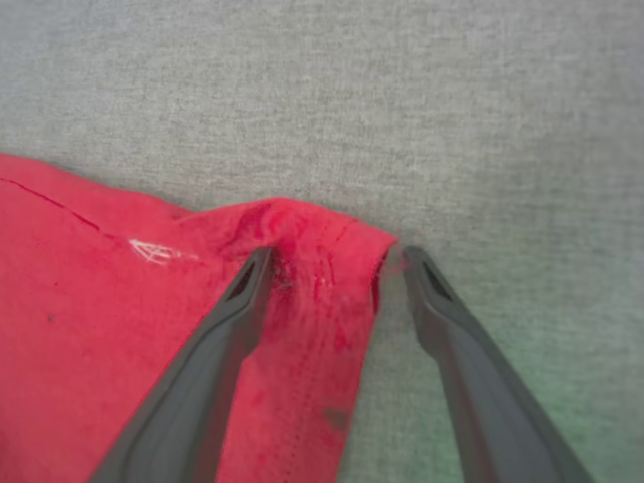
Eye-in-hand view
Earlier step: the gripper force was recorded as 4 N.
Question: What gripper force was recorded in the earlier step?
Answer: The recorded gripper force was 4 N.

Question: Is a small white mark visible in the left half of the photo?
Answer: Yes, a small white mark is visible there.

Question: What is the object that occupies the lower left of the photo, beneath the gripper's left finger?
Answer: A red piece of cloth

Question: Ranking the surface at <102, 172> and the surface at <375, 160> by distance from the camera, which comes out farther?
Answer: the surface at <102, 172>

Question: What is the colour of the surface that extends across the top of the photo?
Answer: Grey

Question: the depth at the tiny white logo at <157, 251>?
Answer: 0.112 m

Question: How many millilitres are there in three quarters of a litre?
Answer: 750 millilitres

